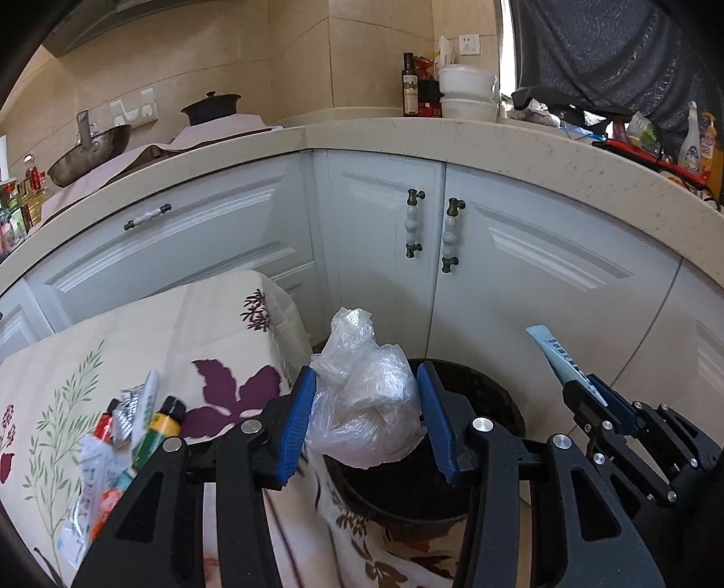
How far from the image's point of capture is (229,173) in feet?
1.686

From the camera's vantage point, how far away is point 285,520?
11.8 cm

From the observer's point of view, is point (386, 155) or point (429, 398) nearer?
point (429, 398)

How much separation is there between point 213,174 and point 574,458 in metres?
0.673

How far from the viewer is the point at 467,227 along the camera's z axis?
1.226 feet

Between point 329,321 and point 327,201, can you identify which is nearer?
point 327,201

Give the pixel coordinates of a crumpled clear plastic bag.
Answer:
(366,398)

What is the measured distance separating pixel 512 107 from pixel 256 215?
31.64 inches

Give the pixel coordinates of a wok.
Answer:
(91, 151)

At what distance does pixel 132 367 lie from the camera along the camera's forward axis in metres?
0.209

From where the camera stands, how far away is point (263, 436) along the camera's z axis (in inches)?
2.83

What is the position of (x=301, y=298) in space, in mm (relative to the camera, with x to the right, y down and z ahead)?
(-195, -15, 824)

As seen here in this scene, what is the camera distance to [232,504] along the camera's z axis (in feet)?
0.145

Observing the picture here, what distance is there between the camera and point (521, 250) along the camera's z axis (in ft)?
1.039

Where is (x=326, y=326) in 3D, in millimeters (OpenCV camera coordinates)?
(-138, 78, 956)

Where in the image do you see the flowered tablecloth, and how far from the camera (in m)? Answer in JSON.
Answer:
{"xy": [135, 343], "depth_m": 0.239}

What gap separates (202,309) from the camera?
28.5 centimetres

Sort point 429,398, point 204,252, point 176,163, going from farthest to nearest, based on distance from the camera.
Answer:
point 204,252, point 176,163, point 429,398

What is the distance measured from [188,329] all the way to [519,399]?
500 mm

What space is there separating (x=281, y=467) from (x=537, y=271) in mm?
356

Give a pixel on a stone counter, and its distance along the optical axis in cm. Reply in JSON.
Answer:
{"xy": [452, 135], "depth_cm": 29.0}

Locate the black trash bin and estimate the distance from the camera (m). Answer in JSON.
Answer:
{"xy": [492, 398], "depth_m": 0.384}
